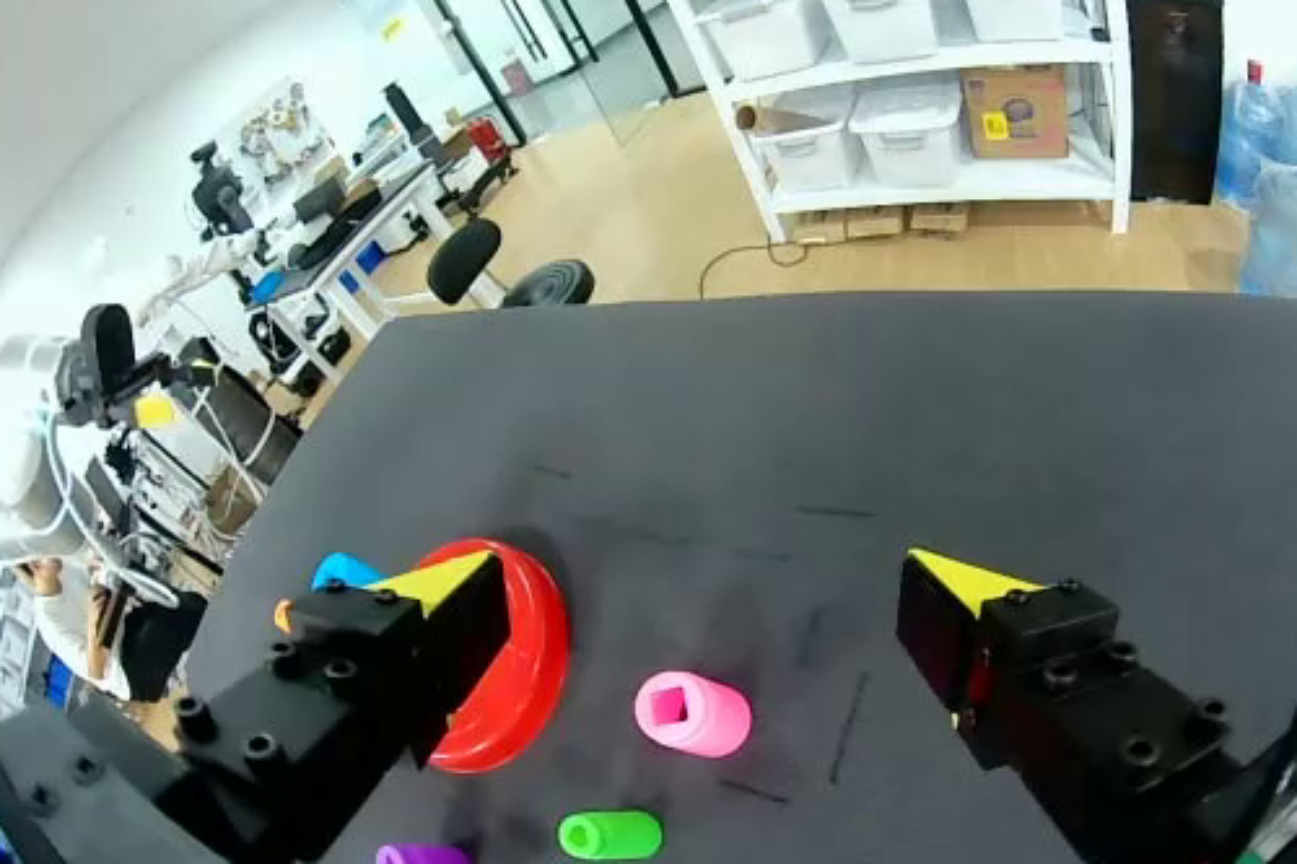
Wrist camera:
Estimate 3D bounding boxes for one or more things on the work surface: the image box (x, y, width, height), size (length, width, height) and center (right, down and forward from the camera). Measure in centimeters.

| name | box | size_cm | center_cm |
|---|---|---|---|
| pink plastic cup | [636, 672, 116, 86] | [3.6, 3.6, 5.3] | [2.0, 13.8, 23.6] |

